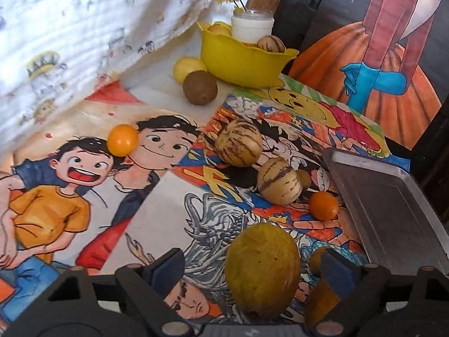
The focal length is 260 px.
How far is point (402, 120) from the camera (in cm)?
88.3
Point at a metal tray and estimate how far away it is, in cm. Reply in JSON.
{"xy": [398, 205], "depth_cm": 37.1}
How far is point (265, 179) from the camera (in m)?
0.259
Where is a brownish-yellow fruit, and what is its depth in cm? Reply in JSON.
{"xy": [263, 276], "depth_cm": 15.4}
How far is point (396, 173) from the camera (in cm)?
43.9
